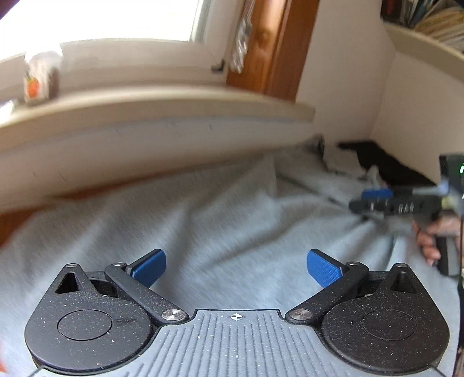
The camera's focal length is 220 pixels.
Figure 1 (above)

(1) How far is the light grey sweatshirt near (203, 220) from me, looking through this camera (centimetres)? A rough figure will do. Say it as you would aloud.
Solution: twenty-one centimetres
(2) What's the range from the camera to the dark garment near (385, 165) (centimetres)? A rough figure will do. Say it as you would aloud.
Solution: fifty-five centimetres
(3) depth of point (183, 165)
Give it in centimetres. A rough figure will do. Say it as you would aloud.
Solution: thirty centimetres
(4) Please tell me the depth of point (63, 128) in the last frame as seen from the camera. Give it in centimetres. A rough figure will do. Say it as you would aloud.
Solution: fourteen centimetres
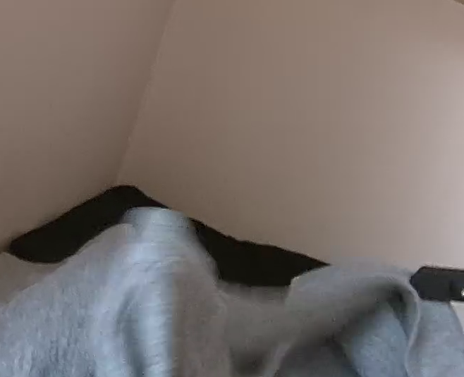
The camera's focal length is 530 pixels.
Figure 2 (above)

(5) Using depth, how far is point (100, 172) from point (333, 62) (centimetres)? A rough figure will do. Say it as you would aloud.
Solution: thirty-three centimetres
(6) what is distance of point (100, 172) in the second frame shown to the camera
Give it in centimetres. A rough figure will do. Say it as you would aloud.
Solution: sixty-two centimetres
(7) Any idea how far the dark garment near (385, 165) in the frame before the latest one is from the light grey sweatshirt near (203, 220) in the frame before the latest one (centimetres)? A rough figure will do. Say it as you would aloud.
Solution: sixty-one centimetres
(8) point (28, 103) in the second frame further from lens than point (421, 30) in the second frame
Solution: nope
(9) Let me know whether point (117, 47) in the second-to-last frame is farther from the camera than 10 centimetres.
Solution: yep
